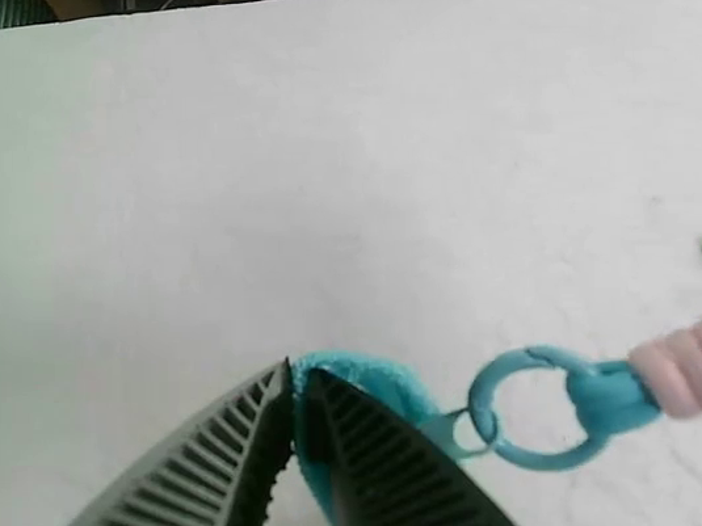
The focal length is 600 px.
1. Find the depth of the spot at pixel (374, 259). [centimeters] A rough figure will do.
Close to 30 cm.
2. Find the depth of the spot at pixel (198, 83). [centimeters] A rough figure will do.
Close to 30 cm.
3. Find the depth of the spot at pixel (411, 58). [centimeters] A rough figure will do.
Close to 31 cm.
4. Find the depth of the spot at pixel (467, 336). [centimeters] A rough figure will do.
Close to 30 cm.
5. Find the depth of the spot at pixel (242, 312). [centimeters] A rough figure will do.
Close to 29 cm.
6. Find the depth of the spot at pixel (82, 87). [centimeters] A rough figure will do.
Close to 29 cm.
